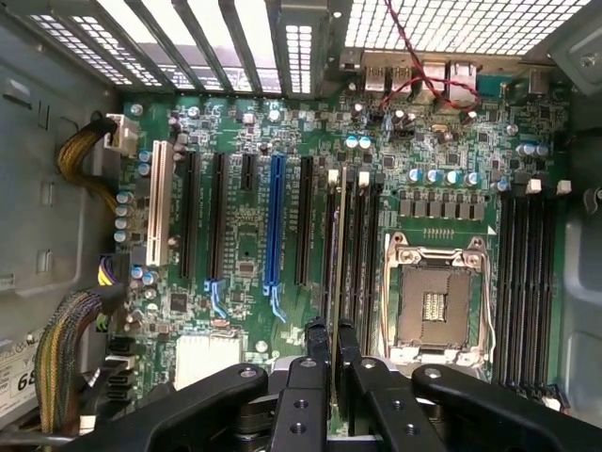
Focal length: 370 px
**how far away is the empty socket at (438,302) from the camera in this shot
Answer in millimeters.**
Around 261 mm.

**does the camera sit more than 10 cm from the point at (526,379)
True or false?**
true

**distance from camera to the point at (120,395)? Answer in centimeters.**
25.7 cm or so.

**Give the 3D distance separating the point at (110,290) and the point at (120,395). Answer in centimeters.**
Roughly 10.0 cm.

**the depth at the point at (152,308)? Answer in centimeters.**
The point at (152,308) sits about 26.6 cm away.

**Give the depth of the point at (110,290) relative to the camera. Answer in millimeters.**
It's about 204 mm away.

